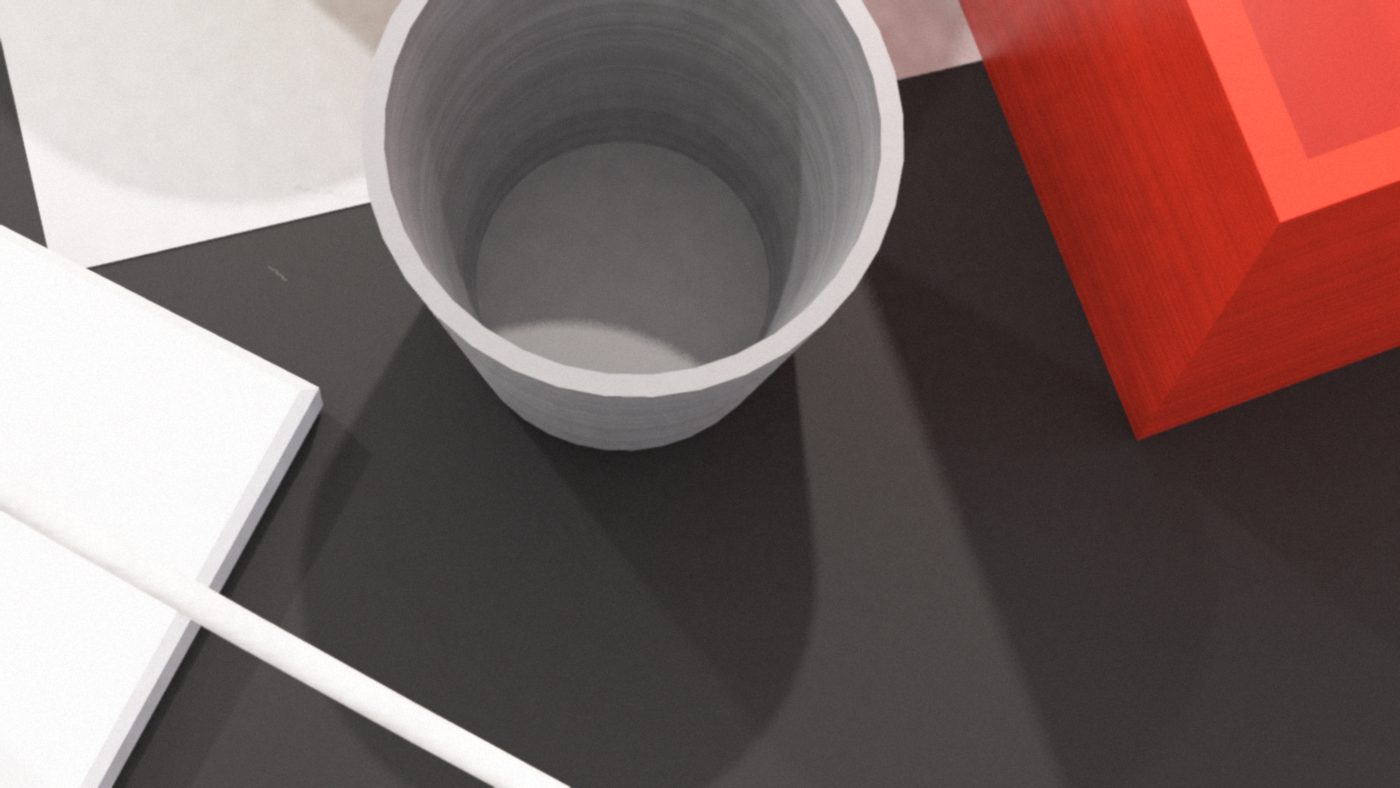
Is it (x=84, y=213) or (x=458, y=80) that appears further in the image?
(x=84, y=213)

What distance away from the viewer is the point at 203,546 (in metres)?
0.57

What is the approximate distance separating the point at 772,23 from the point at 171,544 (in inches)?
4.61

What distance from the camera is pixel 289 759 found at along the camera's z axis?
1.903 feet

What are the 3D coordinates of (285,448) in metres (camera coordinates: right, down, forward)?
(-0.061, 0.008, 0.578)

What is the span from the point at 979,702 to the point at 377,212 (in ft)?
0.43

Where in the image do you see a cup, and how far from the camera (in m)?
(631, 193), 0.598 m

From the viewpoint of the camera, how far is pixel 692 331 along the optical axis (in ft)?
1.95

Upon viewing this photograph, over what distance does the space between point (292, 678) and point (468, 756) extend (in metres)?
0.18

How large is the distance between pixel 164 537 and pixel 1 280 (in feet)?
0.15

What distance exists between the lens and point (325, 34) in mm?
606

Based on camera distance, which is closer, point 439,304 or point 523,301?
point 439,304

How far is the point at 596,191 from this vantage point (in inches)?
23.53

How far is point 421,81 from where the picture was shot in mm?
536

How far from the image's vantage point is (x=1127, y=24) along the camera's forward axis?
51.7cm

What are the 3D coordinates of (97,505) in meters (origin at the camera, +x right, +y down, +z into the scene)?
(-0.088, 0.016, 0.573)

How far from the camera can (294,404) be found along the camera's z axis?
578mm
